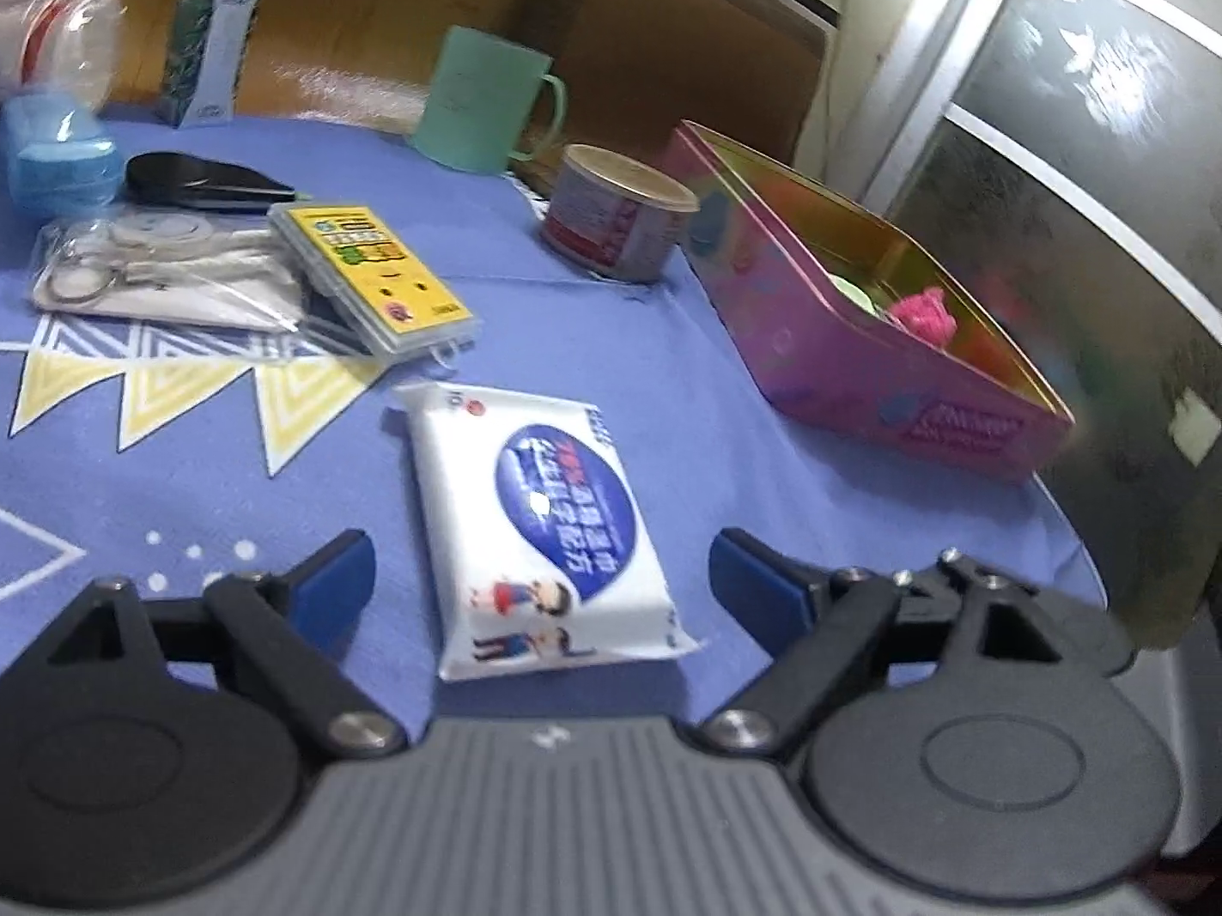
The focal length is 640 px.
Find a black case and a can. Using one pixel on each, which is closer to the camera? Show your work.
Black case: at (200, 183), depth ≈ 24.7 cm
Can: at (613, 213), depth ≈ 34.0 cm
Compare the depths: 24.7 < 34.0
Answer: black case
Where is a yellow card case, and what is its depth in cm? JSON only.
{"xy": [373, 264], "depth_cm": 24.0}
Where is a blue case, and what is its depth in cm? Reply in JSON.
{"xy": [54, 161], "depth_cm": 17.5}
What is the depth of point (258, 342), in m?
0.207
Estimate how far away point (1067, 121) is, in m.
0.488
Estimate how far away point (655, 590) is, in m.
0.171
